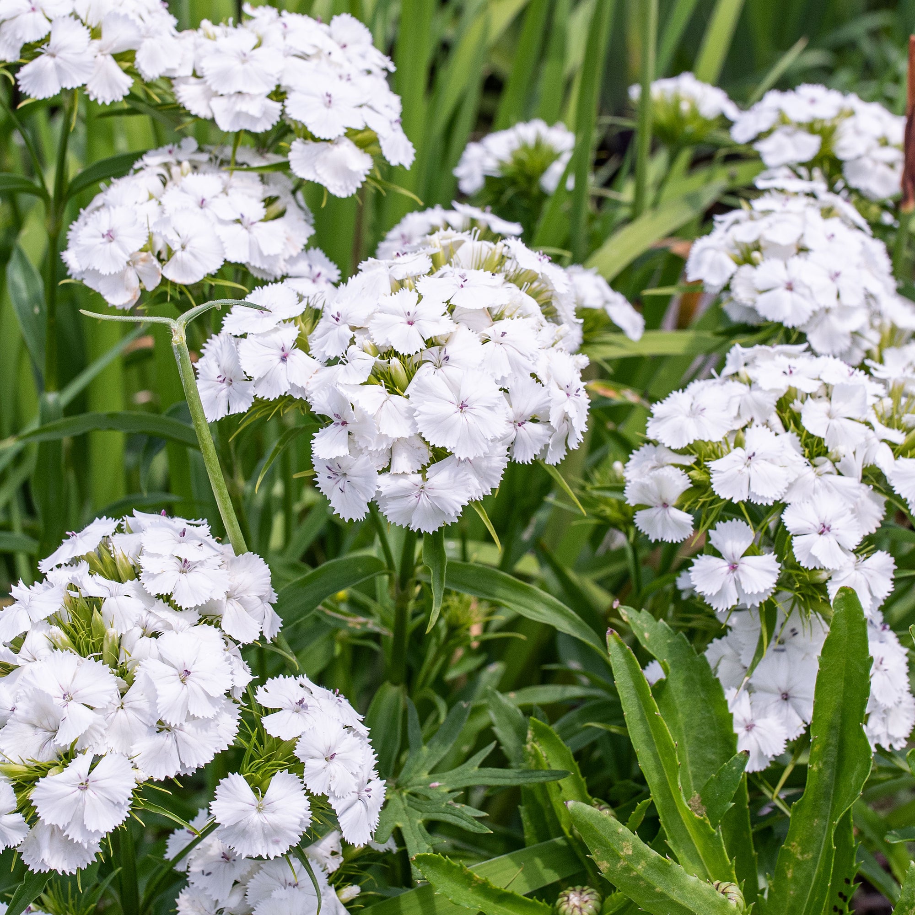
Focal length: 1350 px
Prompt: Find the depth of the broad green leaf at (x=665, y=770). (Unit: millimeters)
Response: 328 mm.

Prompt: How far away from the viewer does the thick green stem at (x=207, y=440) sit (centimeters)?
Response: 30.7 cm.

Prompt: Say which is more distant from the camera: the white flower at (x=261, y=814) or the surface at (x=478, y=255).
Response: The surface at (x=478, y=255).

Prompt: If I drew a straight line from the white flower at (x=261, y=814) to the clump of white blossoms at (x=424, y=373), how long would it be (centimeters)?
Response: 10.5 cm.

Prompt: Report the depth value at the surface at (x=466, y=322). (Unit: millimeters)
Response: 330 mm.

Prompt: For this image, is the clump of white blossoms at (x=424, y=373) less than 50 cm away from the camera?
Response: Yep.

